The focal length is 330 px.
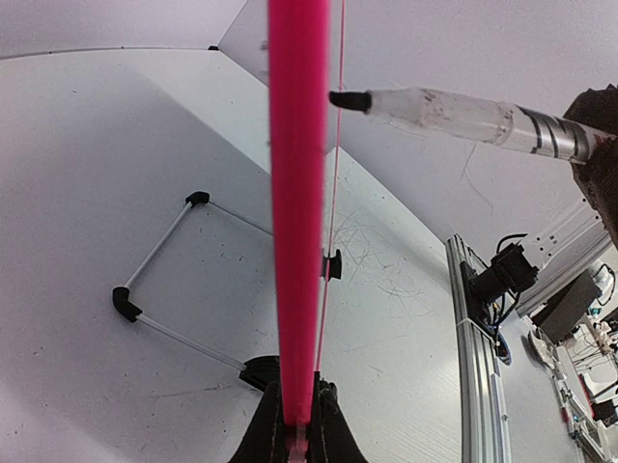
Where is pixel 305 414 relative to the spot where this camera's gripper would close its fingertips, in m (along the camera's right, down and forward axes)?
(0.001, -0.008, -0.026)

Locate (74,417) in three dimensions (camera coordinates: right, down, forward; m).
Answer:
(-0.123, 0.104, 0.128)

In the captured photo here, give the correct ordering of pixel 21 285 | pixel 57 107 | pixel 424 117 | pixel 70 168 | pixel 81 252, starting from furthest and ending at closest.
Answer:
pixel 57 107
pixel 70 168
pixel 81 252
pixel 21 285
pixel 424 117

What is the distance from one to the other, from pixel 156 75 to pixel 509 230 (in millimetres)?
803

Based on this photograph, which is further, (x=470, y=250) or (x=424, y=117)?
(x=470, y=250)

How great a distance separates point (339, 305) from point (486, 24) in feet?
2.114

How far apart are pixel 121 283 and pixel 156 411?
0.092m

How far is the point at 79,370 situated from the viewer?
0.148 meters

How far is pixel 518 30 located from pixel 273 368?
0.757m

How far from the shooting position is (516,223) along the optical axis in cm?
67.5

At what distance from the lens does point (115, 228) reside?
0.230 metres

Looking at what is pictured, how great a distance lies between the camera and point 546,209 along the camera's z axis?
0.635 m

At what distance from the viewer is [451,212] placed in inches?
28.24

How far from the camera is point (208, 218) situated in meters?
0.307

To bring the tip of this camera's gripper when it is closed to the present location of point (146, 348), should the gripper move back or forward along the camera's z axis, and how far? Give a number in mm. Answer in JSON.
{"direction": "forward", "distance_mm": 92}

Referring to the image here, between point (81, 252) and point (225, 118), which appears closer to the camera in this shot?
point (81, 252)

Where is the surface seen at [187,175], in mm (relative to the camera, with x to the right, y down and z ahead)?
(-119, -53, 330)

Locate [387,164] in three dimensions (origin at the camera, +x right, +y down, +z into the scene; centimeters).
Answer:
(19.6, -13.7, 71.4)

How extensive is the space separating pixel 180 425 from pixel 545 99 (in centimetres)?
81.0

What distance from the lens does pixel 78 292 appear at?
0.587 ft

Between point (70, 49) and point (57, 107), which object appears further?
point (70, 49)

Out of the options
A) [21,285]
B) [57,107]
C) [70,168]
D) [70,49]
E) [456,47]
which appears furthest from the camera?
[456,47]

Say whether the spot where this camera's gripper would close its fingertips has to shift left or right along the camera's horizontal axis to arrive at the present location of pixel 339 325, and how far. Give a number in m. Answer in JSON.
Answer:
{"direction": "right", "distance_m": 0.038}

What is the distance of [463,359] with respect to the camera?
0.419 meters

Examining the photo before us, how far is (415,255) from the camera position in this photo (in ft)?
1.838

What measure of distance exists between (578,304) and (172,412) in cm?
154.3

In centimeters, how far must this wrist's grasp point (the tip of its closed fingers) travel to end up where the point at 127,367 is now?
13.5
